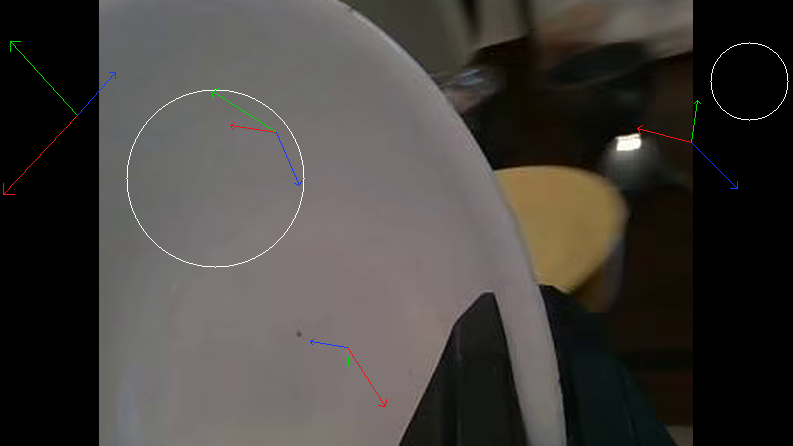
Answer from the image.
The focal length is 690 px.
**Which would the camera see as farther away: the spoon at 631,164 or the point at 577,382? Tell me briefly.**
the spoon at 631,164

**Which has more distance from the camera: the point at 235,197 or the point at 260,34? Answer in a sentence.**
The point at 235,197 is more distant.

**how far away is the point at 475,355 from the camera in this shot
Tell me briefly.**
About 0.08m.

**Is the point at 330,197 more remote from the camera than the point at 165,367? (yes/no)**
No

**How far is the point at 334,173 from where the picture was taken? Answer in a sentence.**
It's roughly 0.12m from the lens.

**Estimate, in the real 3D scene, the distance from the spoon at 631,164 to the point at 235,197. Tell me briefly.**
Looks like 0.36m.

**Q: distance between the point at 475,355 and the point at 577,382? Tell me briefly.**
Close to 0.01m.

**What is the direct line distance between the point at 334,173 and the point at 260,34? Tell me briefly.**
About 0.03m, straight-line.

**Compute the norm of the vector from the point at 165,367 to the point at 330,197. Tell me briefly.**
Looks like 0.06m.

